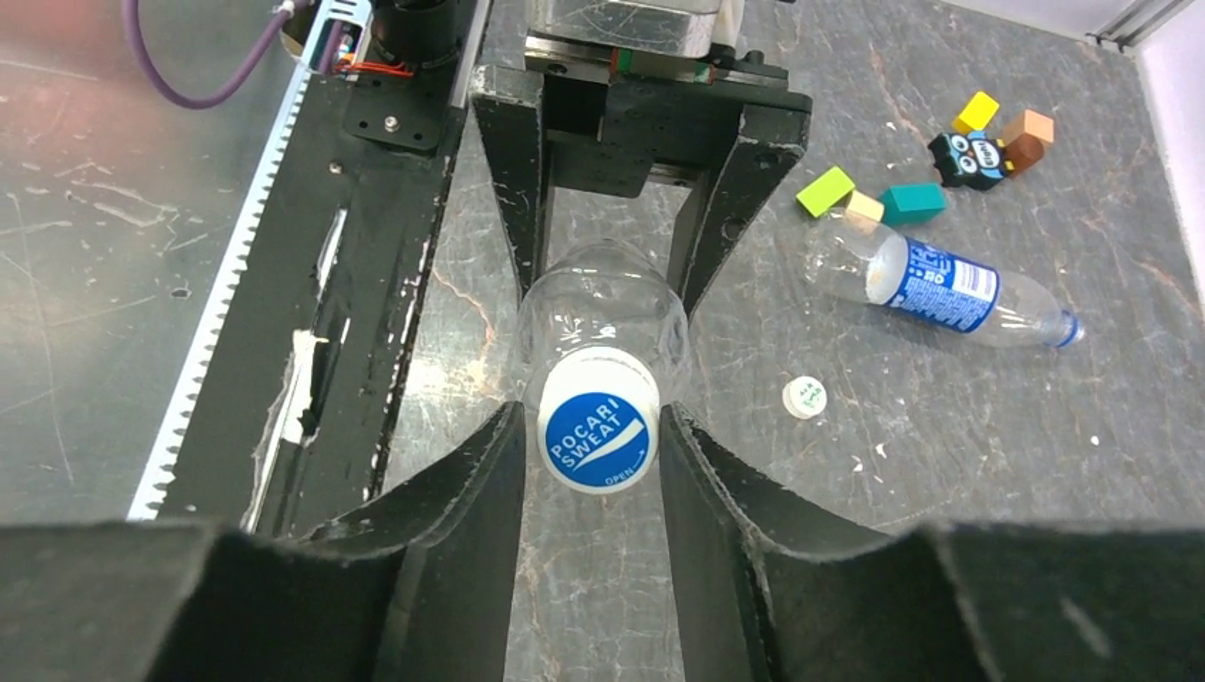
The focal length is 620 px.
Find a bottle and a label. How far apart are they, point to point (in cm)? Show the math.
Bottle: pixel (867, 263), depth ≈ 46.9 cm
Label: pixel (947, 291), depth ≈ 45.6 cm
Offset in the image plane ≈ 5.9 cm
Depth offset = 46.9 - 45.6 = 1.3 cm
Distance = √(offset in the image plane² + depth offset²) = √(5.9² + 1.3²) = 6.0 cm
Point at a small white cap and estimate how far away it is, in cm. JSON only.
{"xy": [804, 397], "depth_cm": 45.0}
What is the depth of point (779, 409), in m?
0.45
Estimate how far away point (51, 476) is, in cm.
34.7
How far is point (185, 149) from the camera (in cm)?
42.5
